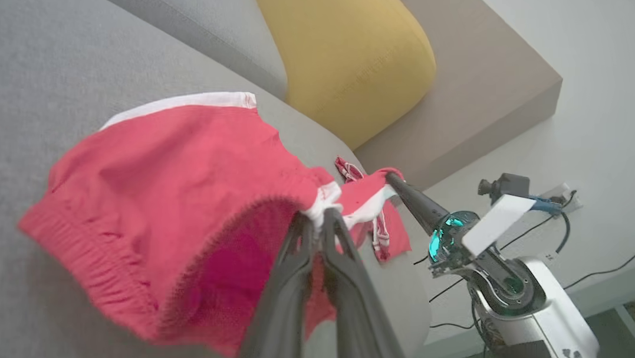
Input: dist the point at (x=377, y=189) to the point at (x=356, y=32) (centimeters)?
Output: Best guess: 60.8cm.
Input: dist the point at (x=595, y=83) to the point at (x=189, y=11) (centimeters)?
Output: Best guess: 120.6cm.
Input: dist the point at (x=578, y=239) to the point at (x=133, y=64) (centimeters)?
Output: Best guess: 120.9cm.
